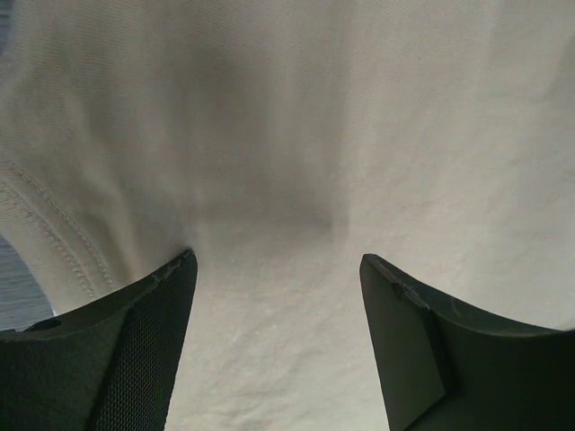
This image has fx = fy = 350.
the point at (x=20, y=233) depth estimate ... 0.12 metres.
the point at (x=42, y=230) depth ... 0.13 metres.
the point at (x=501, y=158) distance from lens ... 0.18 metres.
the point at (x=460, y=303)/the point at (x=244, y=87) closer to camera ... The point at (x=460, y=303).
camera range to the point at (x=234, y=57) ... 0.12 metres.
